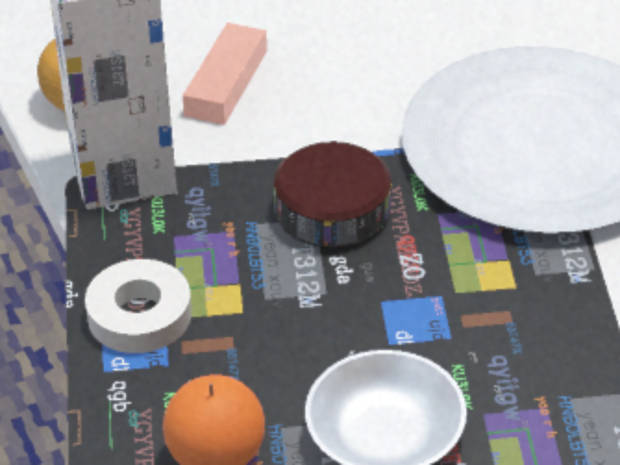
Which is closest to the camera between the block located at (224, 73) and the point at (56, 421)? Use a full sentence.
Out of the block located at (224, 73) and the point at (56, 421), closest to the camera is the block located at (224, 73).
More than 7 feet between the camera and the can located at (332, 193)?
Nope.
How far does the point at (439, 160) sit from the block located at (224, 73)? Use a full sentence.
A string stretched from the block located at (224, 73) to the point at (439, 160) would measure 0.6 feet.
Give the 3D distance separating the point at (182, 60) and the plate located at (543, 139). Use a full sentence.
The actual distance between the point at (182, 60) and the plate located at (543, 139) is close to 1.0 feet.
